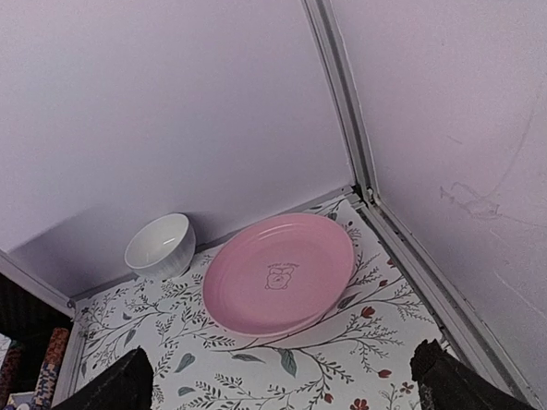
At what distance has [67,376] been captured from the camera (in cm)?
33.7

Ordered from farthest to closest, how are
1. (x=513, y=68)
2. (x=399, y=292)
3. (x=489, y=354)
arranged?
1. (x=399, y=292)
2. (x=489, y=354)
3. (x=513, y=68)

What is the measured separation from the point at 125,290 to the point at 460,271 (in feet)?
1.645

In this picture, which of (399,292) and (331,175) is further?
(331,175)

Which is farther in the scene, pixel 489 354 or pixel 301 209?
pixel 301 209

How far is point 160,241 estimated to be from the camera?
497mm

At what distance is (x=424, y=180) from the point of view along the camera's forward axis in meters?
0.331

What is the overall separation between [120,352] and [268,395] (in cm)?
23.5

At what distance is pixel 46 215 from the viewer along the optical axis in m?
0.456

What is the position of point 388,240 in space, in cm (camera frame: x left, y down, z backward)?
(-15.0, 4.6, -39.2)

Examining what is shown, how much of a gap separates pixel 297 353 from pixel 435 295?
0.527 ft

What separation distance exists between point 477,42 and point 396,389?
28.5cm

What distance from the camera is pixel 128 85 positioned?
0.392m

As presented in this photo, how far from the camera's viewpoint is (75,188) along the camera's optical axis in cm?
44.7

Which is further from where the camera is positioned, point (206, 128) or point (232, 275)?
point (206, 128)

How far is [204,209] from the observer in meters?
0.511

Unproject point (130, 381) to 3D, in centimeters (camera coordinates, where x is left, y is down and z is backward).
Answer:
(4.3, 5.3, -7.8)

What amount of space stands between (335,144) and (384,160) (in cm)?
9.3

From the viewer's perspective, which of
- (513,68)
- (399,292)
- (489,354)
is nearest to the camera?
(513,68)

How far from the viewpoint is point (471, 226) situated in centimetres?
26.0

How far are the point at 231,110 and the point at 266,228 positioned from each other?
0.179 metres

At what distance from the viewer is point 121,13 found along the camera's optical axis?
33.9 centimetres

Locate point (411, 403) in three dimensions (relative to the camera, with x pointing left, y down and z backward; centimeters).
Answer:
(-12.0, 17.3, -21.9)
